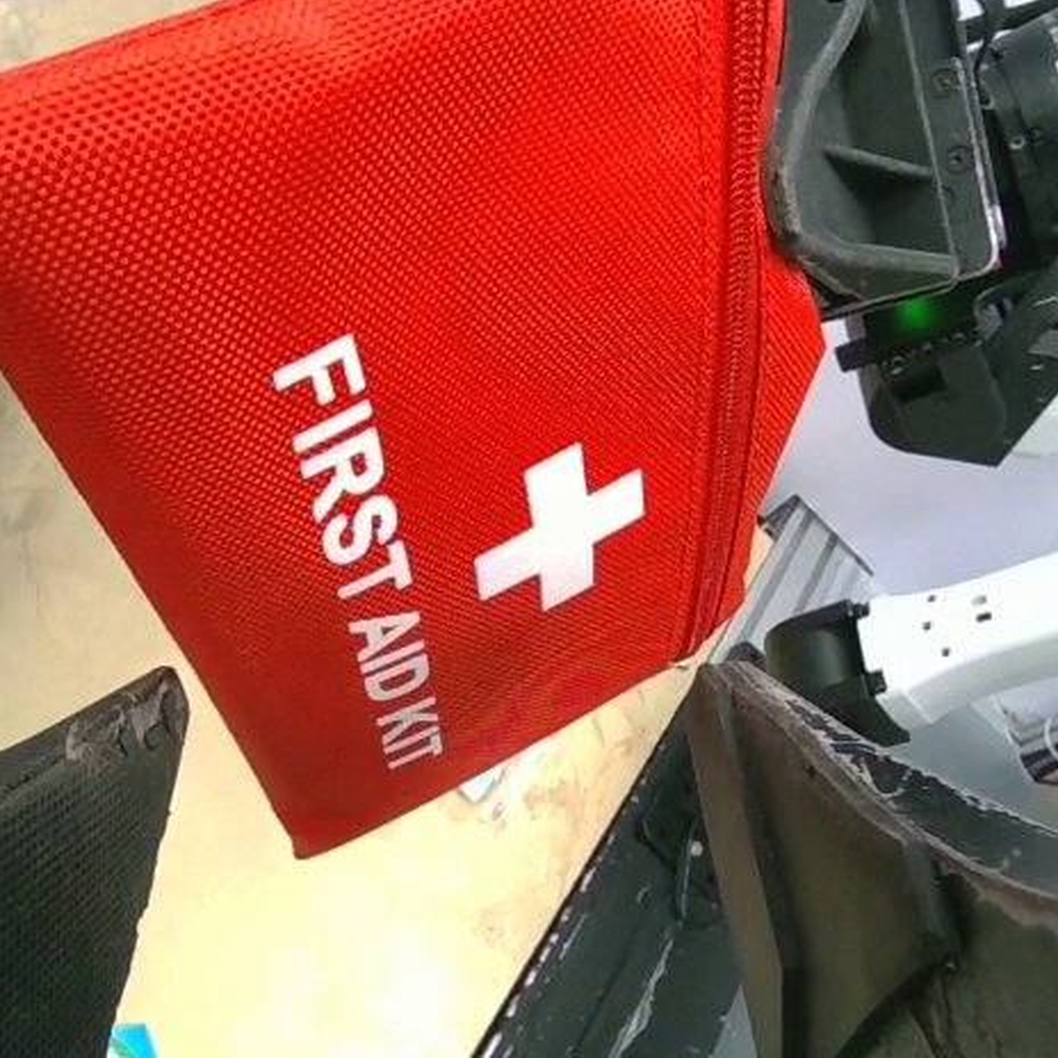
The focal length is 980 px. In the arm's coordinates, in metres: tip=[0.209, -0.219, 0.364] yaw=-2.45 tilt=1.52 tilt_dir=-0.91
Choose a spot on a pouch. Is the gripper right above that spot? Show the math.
Pouch: pixel (340, 231)
Going straight down, the gripper lands at: (348, 789)
Offset right in the image ≈ -0.041 m
Offset up in the image ≈ 0.025 m
Image right, in the arm's axes = (cos(yaw), sin(yaw)) = (cos(-2.45), sin(-2.45)) = (-0.770, -0.638)
Image up, in the arm's axes = (-sin(yaw), cos(yaw)) = (0.638, -0.770)
Move = offset right · image right + offset up · image up = -0.041 · (-0.770, -0.638) + 0.025 · (0.638, -0.770) = (0.048, 0.007) m
Target = tip + move = (0.209, -0.219) + (0.048, 0.007) = (0.257, -0.212) m
Distance to move = √(0.048² + 0.007²) = 0.049 m
Lined up (within 0.02 m)? 0.049 ≥ 0.02, so no
